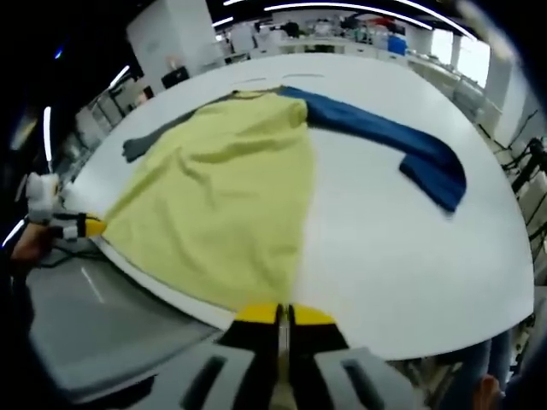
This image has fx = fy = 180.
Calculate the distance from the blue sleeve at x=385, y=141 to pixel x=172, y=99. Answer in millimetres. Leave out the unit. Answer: 880
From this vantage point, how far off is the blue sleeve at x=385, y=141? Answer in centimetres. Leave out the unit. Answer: 18.9
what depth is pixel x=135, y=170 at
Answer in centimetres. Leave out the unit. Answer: 27.6
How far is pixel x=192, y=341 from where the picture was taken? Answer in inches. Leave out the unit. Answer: 4.4
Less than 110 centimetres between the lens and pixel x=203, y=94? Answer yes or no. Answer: Yes.
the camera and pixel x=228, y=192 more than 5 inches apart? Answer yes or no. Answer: Yes.
